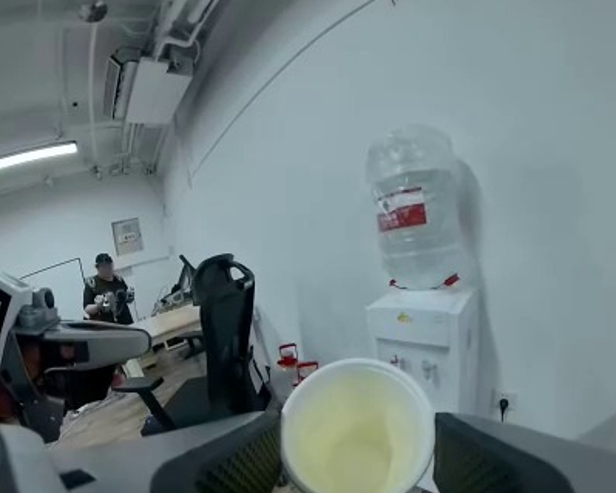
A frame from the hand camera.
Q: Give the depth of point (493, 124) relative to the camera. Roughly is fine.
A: approx. 0.6 m
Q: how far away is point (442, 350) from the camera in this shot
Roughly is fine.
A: approx. 0.5 m
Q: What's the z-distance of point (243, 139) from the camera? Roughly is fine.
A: approx. 1.7 m
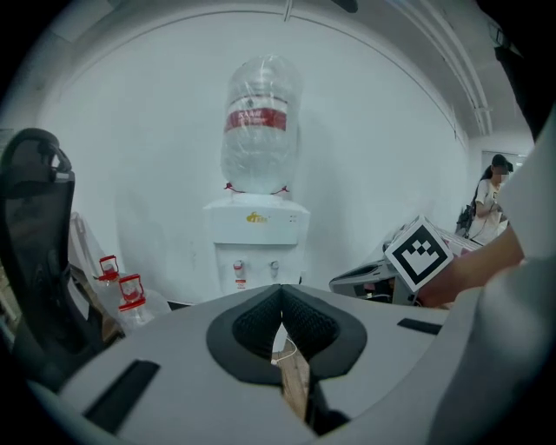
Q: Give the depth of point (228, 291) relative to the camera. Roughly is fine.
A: approx. 0.4 m
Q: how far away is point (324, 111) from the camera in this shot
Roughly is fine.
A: approx. 0.5 m
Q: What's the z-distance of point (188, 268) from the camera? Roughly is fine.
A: approx. 0.6 m
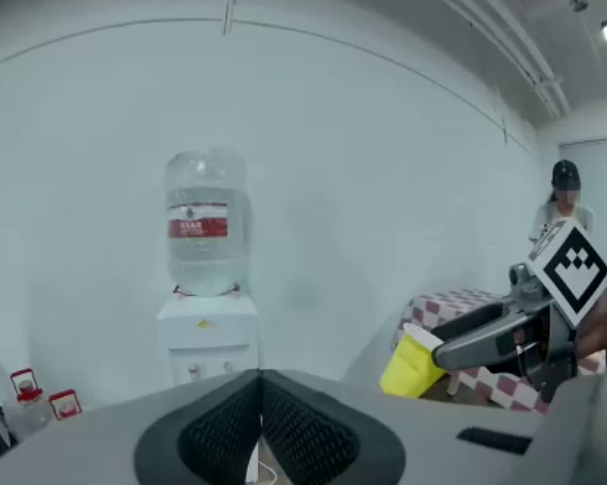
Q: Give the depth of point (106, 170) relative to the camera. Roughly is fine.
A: approx. 0.6 m
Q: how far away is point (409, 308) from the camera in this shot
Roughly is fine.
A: approx. 1.2 m
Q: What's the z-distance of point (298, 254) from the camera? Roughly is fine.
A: approx. 1.0 m
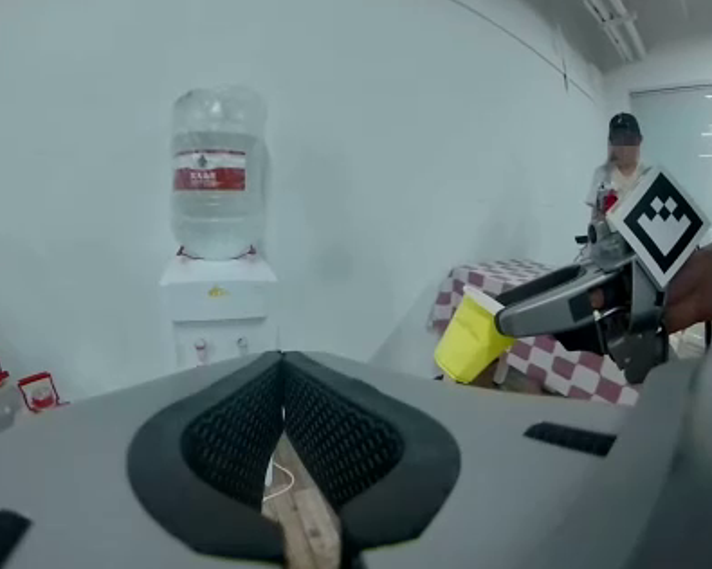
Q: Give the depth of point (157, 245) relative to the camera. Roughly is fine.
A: approx. 0.7 m
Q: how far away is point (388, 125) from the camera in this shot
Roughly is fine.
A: approx. 1.0 m
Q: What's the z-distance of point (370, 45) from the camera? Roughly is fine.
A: approx. 0.9 m
